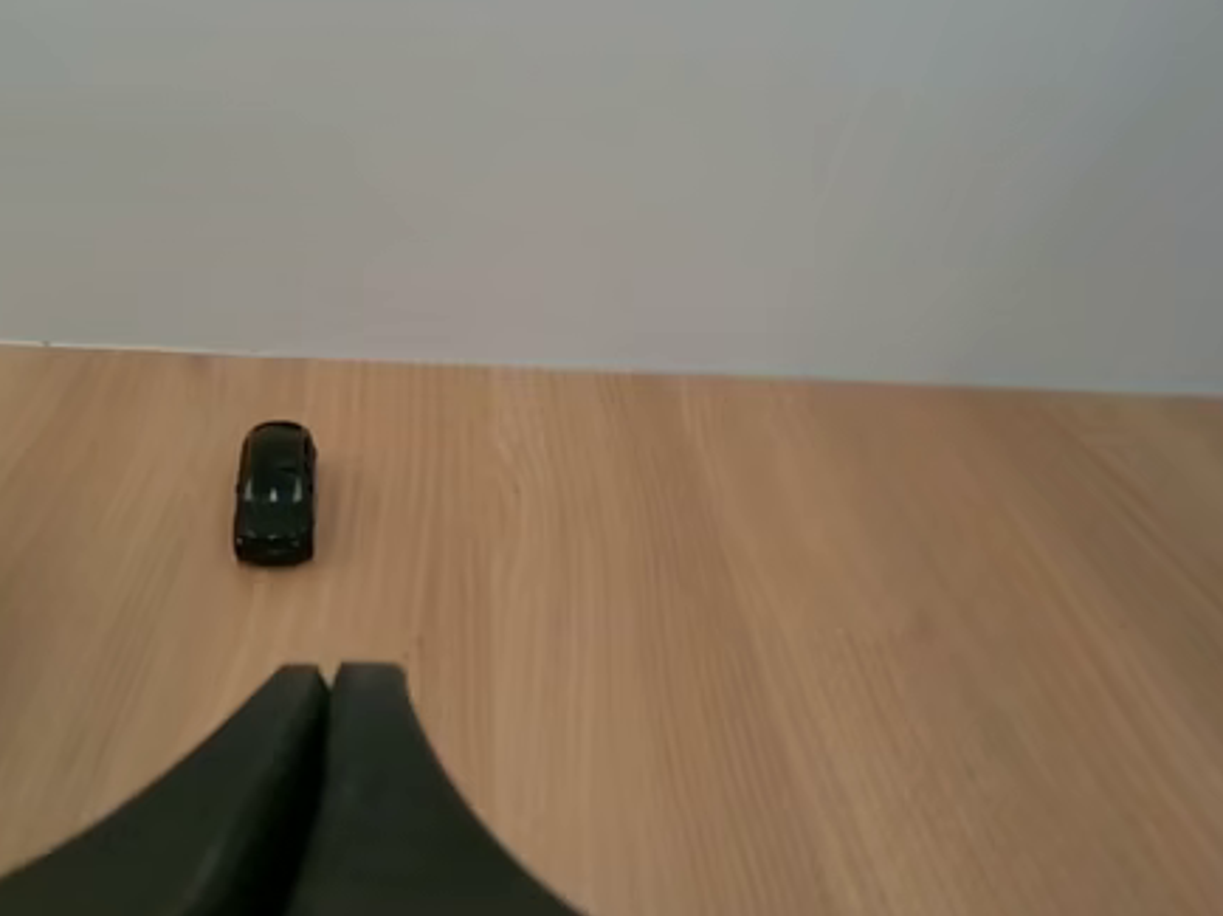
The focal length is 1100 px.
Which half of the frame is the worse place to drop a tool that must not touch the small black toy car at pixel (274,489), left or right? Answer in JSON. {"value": "left"}
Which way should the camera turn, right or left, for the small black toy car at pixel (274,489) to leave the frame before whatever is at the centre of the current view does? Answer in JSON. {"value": "right"}
